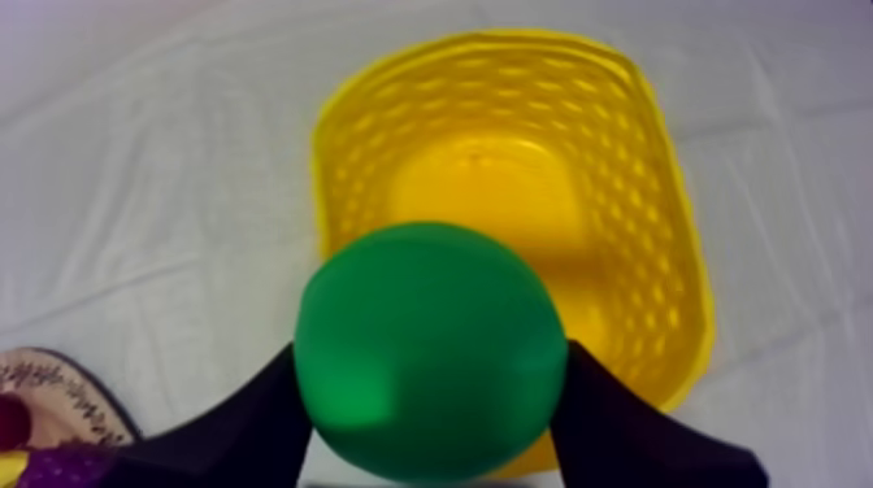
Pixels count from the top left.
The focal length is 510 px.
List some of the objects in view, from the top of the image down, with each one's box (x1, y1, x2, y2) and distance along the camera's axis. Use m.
1. yellow plastic basket: [313, 30, 715, 410]; 0.343 m
2. patterned plate: [0, 348, 140, 449]; 0.291 m

